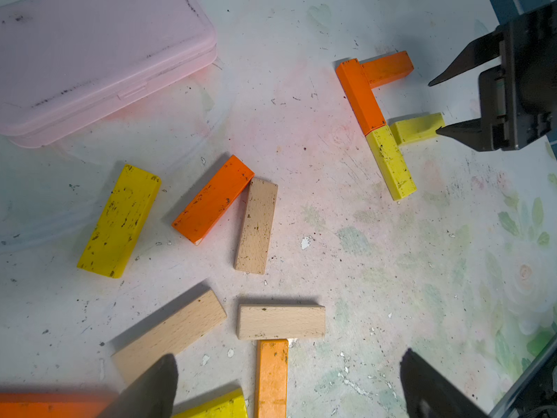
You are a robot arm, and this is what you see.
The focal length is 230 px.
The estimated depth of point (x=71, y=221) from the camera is 21 cm.
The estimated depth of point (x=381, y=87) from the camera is 33 cm.
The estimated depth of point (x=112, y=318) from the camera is 20 cm.
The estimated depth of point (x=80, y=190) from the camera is 21 cm.
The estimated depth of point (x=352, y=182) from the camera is 29 cm.
